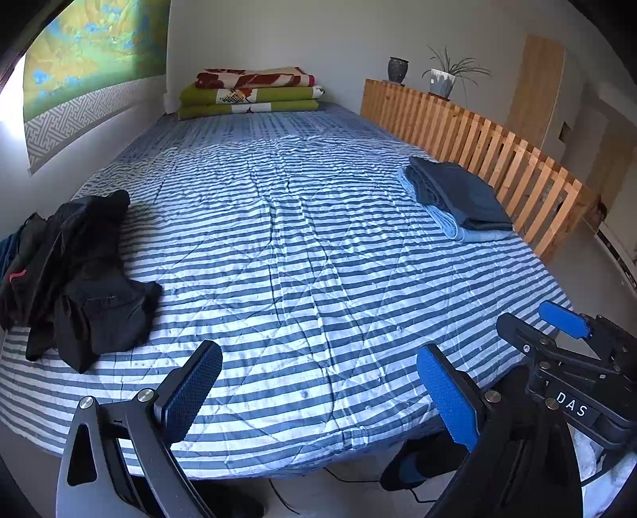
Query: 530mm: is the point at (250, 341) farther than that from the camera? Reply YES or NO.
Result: NO.
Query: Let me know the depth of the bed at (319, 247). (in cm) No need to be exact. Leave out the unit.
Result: 42
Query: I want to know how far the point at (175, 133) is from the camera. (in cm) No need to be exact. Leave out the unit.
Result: 89
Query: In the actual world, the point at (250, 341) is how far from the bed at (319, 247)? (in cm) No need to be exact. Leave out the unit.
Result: 20
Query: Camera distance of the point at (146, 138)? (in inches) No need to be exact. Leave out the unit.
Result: 35
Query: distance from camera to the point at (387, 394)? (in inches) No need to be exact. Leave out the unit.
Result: 10
